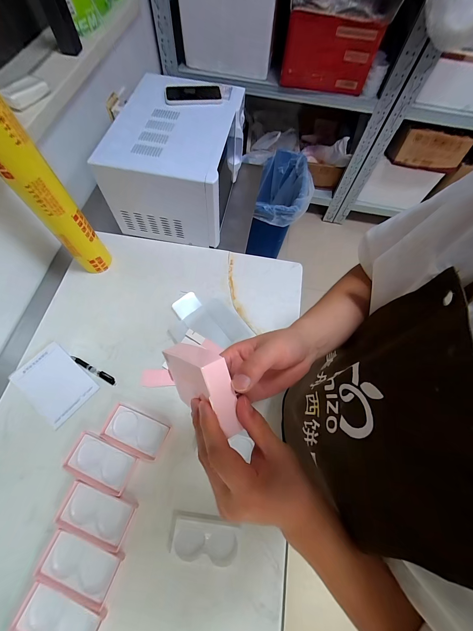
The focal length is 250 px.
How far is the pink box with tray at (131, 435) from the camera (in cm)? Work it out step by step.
Opposite edges: (108, 419), (162, 446)
Real size ≈ 14.1 cm
Size in pixels = √((162 - 108)² + (446 - 419)²) = 60 px
Depth = focal length · real size / size in pixels = 250 · 14.1 / 60 = 58.8 cm
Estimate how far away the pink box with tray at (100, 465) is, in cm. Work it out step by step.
Opposite edges: (73, 449), (128, 480)
Real size ≈ 14.3 cm
Size in pixels = √((128 - 73)² + (480 - 449)²) = 63 px
Depth = focal length · real size / size in pixels = 250 · 14.3 / 63 = 56.7 cm
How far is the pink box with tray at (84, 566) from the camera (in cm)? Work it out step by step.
Opposite edges: (45, 553), (110, 585)
Real size ≈ 14.2 cm
Size in pixels = √((110 - 45)² + (585 - 553)²) = 72 px
Depth = focal length · real size / size in pixels = 250 · 14.2 / 72 = 49.3 cm
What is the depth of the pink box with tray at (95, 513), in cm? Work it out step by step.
Opposite edges: (64, 502), (127, 530)
Real size ≈ 14.4 cm
Size in pixels = √((127 - 64)² + (530 - 502)²) = 69 px
Depth = focal length · real size / size in pixels = 250 · 14.4 / 69 = 52.2 cm
